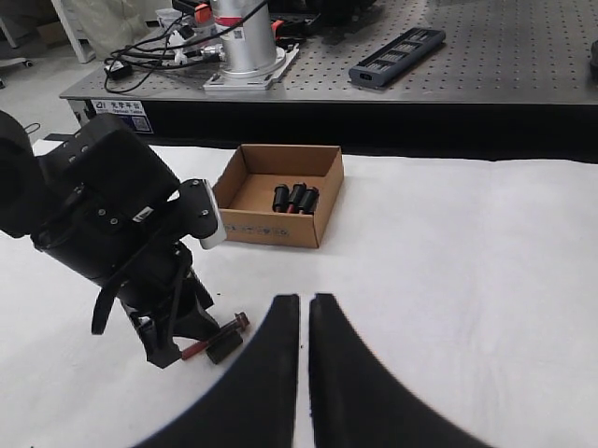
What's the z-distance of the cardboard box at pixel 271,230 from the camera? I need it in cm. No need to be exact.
In camera coordinates, the cardboard box at pixel 271,230 has a depth of 53cm.
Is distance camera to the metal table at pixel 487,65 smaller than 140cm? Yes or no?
yes
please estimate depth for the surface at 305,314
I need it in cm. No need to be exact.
The distance from the camera to the surface at 305,314 is 11cm.
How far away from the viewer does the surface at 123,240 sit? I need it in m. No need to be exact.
The camera is separated from the surface at 123,240 by 0.32m.
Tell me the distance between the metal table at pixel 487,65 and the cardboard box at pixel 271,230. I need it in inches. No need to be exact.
distance from the metal table at pixel 487,65 to the cardboard box at pixel 271,230 is roughly 17in
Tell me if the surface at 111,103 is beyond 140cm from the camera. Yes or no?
no
